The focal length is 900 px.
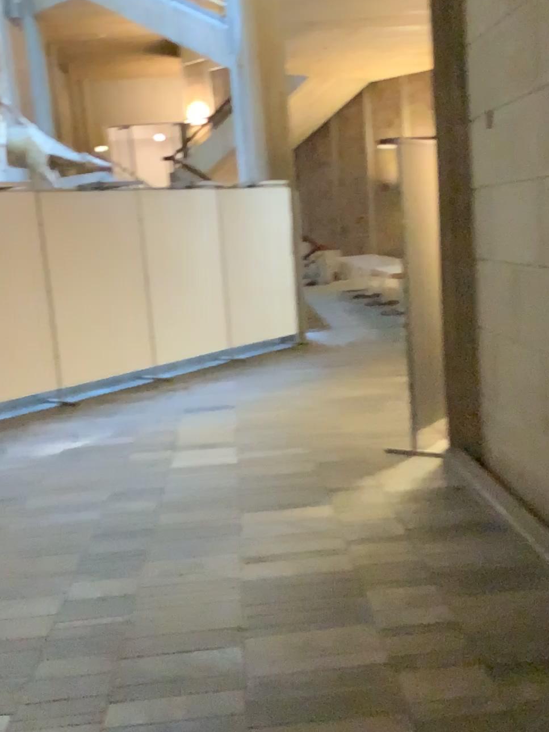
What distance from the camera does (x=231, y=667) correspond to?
3.11 metres

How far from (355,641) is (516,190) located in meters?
2.29

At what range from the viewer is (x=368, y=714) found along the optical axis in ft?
9.03

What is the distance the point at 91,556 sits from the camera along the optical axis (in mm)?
4254

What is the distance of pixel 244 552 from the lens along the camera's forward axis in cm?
416

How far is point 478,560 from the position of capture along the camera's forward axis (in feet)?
12.7

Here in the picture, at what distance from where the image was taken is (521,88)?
410 centimetres

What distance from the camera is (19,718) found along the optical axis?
9.51 feet

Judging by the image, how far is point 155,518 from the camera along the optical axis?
4.73m

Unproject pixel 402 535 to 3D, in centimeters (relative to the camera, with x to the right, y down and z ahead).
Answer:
(60, 80, 423)

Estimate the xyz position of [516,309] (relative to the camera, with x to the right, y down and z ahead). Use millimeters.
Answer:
(1214, -281, 4461)

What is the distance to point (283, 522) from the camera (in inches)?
178

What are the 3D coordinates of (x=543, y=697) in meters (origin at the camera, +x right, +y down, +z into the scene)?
(0.83, 1.02, 2.75)
